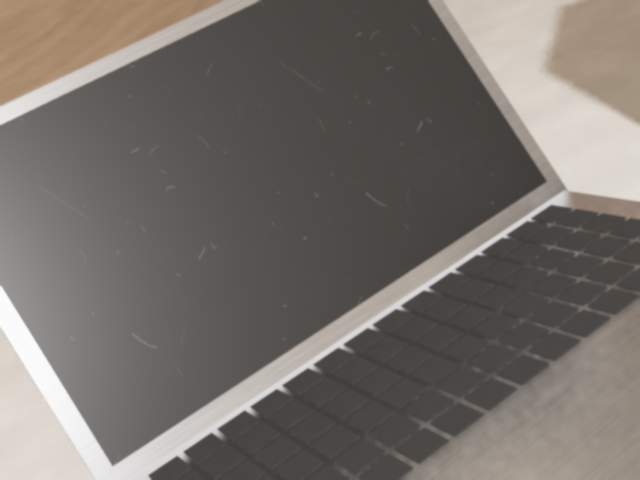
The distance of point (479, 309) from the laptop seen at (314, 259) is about 8.8cm.
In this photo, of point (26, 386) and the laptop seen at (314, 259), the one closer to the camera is the laptop seen at (314, 259).
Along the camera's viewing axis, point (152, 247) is 48.6cm out.
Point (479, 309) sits 47.8cm from the camera.
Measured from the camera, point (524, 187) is 55.9cm away.
